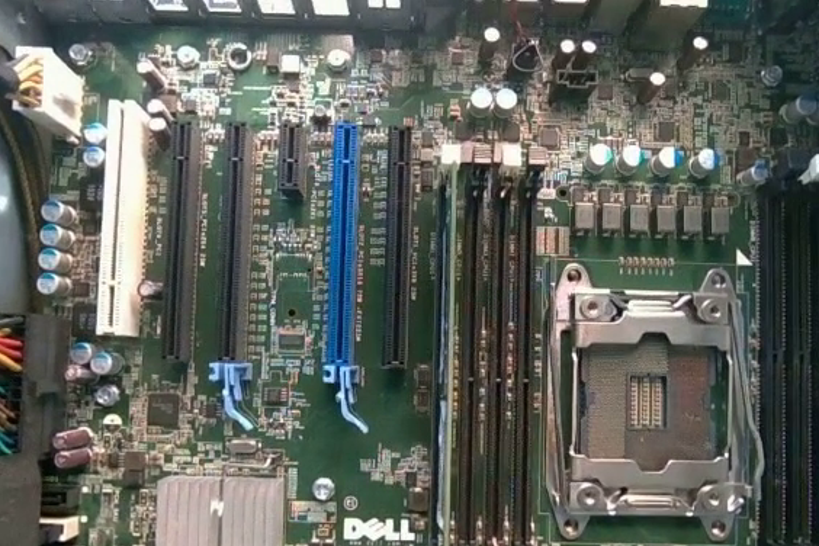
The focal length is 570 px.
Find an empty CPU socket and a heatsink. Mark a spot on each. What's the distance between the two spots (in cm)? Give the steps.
Empty CPU socket: pixel (646, 388), depth ≈ 21.7 cm
Heatsink: pixel (219, 535), depth ≈ 20.8 cm
Gap across the image ≈ 16.8 cm
Depth gap = 21.7 - 20.8 = 0.9 cm
Distance = sqrt(gap across the image^2 + depth gap^2) = sqrt(16.8^2 + 0.9^2) = 16.8 cm
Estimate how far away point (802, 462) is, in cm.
21.5
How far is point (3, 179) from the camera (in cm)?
20.8
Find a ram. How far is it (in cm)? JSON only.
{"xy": [446, 352], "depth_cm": 20.5}
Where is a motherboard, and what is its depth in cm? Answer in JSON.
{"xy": [299, 324], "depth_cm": 21.9}
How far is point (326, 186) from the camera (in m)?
0.222
